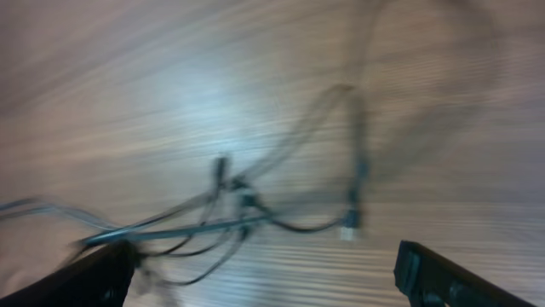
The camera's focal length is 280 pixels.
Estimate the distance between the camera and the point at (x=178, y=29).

14.0 in

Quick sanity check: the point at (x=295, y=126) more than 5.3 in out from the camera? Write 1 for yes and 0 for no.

1

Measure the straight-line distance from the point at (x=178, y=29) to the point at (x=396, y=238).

13.9 in

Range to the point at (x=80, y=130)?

17.6 in

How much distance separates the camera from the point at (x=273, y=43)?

11.9 in

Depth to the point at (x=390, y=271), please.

10.5 in

